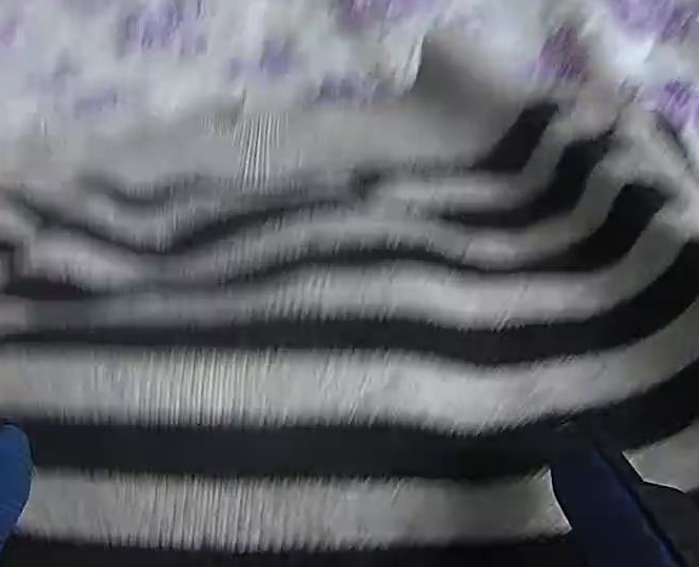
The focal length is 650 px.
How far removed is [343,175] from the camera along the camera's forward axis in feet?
0.697

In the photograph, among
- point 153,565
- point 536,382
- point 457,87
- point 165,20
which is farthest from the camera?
point 165,20

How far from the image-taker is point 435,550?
11.3cm

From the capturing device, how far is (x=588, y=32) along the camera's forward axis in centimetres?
28.0

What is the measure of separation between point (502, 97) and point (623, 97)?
0.227 feet

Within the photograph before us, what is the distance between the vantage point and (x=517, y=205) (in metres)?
0.193

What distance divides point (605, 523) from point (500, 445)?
39 mm

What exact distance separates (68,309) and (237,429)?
6.2cm

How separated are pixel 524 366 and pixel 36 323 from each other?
0.123m

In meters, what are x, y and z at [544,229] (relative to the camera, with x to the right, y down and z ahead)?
(0.057, -0.015, 0.182)

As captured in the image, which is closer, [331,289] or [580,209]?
[331,289]

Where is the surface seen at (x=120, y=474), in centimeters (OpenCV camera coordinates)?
(-4.8, 4.1, 12.7)

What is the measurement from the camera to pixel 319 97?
29.3 cm

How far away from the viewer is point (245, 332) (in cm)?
14.9

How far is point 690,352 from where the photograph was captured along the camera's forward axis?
0.426 feet

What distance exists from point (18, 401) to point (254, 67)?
24.0 cm

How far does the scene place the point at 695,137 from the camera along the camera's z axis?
0.223 meters

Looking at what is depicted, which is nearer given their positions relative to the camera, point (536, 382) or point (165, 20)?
point (536, 382)

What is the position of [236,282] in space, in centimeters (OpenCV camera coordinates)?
(-2.9, 0.0, 16.4)

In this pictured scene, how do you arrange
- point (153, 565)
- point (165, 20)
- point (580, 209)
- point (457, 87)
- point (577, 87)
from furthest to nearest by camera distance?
1. point (165, 20)
2. point (577, 87)
3. point (457, 87)
4. point (580, 209)
5. point (153, 565)

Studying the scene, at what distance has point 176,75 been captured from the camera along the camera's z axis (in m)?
0.338

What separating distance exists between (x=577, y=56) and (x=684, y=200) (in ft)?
0.456

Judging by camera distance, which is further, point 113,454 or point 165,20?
point 165,20
